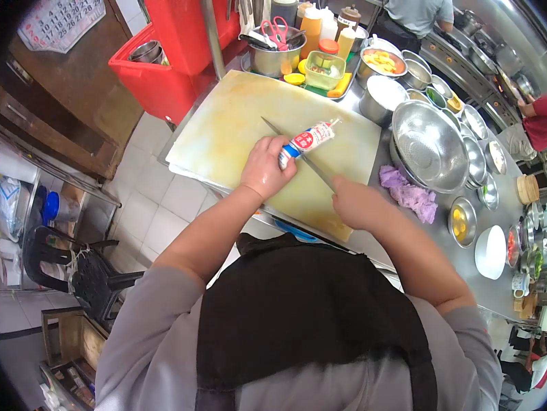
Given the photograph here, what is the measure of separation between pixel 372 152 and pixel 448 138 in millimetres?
265

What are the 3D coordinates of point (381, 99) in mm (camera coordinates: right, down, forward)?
(283, -287, 455)

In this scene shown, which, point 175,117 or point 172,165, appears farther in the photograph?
point 175,117

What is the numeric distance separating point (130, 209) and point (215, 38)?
131.7 centimetres

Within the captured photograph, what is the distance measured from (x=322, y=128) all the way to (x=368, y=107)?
195mm

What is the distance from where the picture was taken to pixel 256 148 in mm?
426

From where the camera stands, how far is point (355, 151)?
0.479m

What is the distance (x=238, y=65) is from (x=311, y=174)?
0.448 m

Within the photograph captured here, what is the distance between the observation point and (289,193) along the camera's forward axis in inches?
18.20

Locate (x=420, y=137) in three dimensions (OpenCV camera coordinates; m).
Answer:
(0.412, -0.197, 0.462)

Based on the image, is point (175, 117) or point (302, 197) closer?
point (302, 197)

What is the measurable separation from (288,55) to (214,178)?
40.7 cm

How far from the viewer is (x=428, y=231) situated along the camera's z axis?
502mm

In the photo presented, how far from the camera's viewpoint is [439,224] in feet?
1.637

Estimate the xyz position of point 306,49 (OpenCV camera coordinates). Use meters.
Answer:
(0.096, -0.491, 0.524)

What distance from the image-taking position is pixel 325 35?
494 mm

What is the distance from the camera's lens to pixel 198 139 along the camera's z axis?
0.486 m

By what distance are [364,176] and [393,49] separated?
0.562 m

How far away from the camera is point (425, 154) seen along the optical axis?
464 mm

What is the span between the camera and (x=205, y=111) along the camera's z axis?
0.507m
